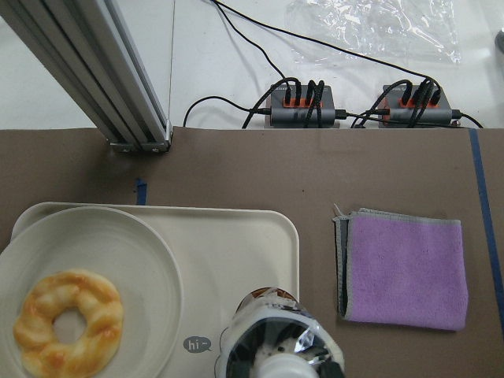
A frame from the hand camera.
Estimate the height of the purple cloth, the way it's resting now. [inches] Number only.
0.9
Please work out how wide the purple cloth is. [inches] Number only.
4.9
